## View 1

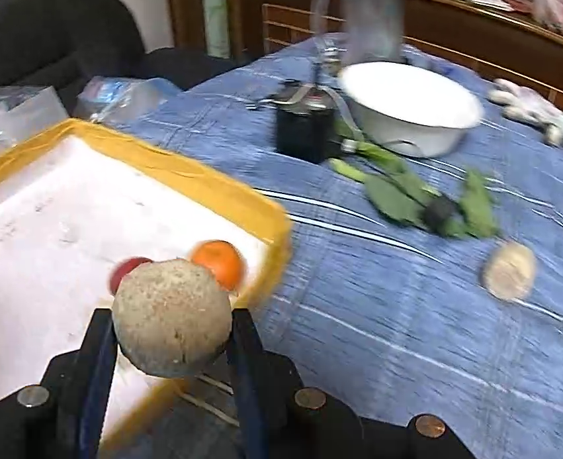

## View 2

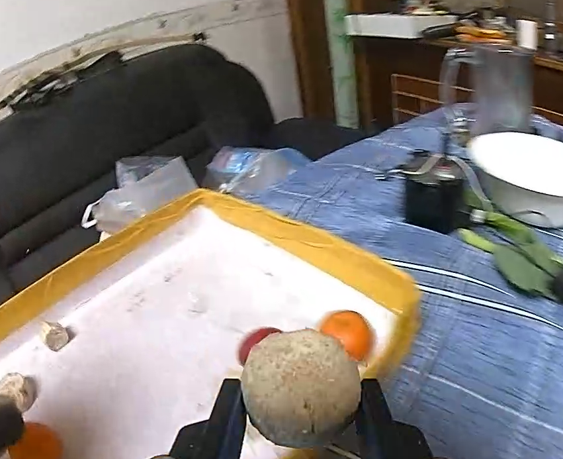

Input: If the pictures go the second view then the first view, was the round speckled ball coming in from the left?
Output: no
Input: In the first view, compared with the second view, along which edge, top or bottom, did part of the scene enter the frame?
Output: bottom
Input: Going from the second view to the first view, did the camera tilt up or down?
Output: down
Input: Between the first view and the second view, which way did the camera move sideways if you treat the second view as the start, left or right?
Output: right
